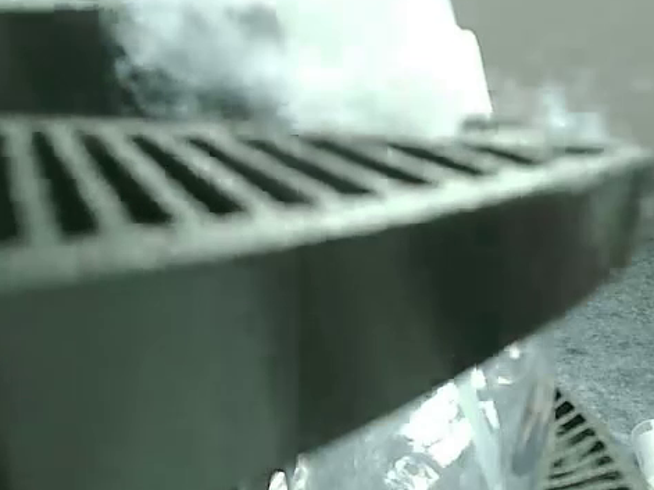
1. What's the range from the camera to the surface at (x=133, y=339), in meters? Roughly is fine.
0.04
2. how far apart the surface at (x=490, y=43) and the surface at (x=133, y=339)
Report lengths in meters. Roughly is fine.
0.46
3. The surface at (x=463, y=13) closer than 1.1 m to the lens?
yes
